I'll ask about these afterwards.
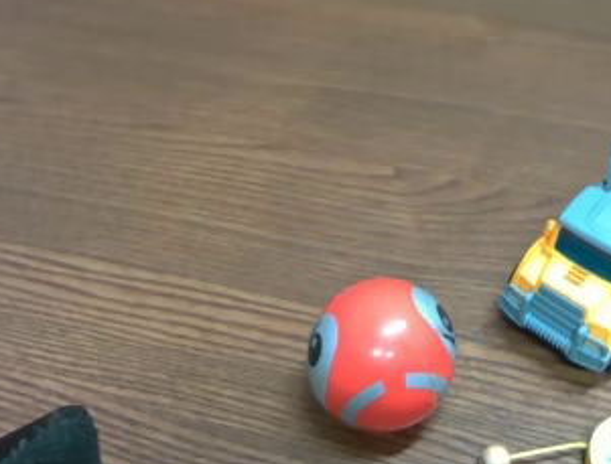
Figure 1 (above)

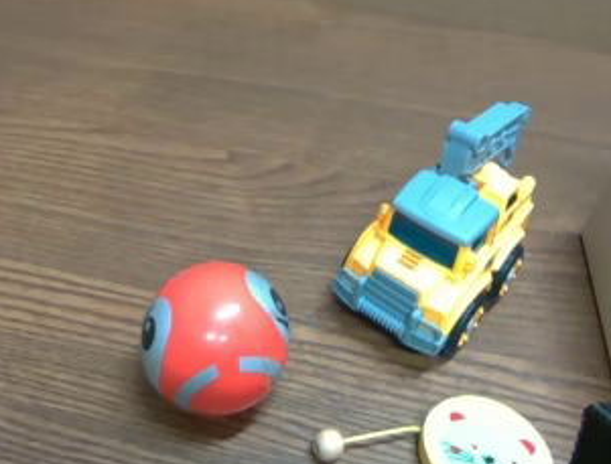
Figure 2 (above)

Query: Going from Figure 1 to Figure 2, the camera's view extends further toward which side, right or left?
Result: right
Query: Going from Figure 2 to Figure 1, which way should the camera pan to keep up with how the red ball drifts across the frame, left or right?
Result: right
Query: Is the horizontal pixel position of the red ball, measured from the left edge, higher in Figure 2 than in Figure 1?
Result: no
